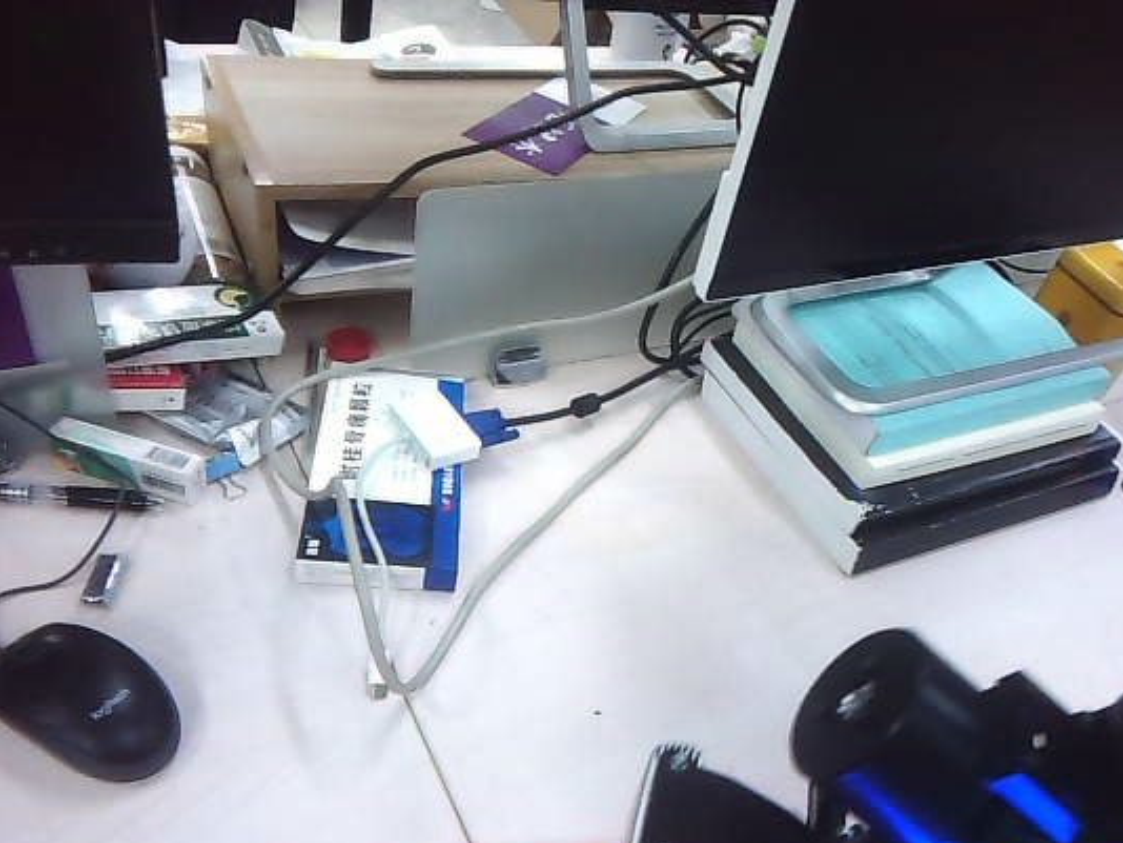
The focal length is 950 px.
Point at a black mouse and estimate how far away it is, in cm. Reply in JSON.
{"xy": [74, 701], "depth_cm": 46.8}
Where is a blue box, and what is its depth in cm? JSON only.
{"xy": [381, 524], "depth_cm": 60.2}
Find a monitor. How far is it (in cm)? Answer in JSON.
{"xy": [1002, 129], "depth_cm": 58.2}
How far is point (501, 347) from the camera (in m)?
0.74
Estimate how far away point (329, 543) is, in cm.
58.4
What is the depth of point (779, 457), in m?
0.72
